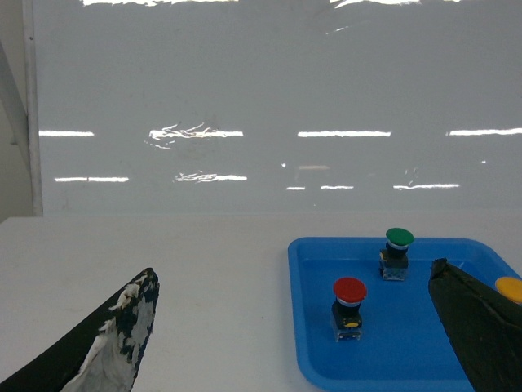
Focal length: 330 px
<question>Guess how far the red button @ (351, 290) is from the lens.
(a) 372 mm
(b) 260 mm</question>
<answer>(a)</answer>
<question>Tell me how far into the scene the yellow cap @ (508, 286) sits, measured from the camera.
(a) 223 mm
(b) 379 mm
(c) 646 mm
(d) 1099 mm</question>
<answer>(b)</answer>
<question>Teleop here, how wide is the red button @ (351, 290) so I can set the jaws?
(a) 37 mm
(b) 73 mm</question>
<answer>(a)</answer>
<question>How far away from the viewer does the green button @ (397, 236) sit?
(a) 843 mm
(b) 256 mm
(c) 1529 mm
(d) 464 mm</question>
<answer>(d)</answer>
